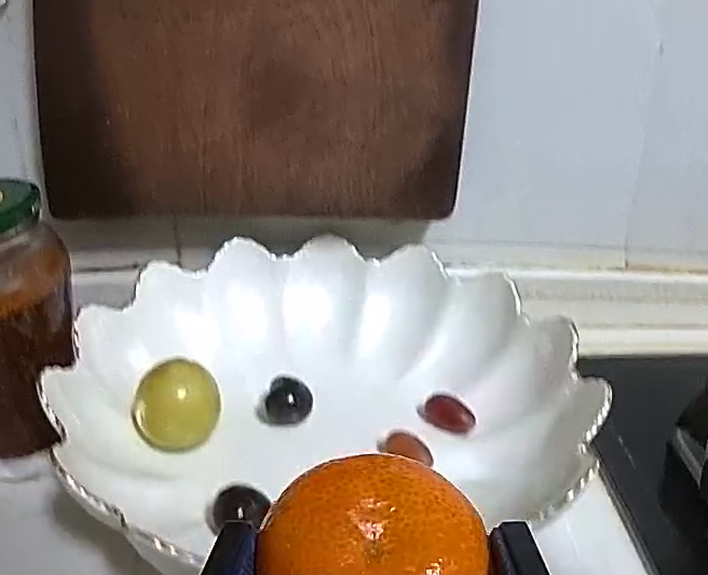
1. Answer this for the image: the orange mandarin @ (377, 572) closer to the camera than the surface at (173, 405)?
Yep
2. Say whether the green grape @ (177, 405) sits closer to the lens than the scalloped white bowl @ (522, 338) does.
Yep
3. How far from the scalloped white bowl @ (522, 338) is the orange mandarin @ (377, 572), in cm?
Around 31 cm
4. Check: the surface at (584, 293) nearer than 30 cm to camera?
Nope
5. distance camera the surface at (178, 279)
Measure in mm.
Around 413 mm
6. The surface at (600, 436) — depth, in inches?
Around 15 in
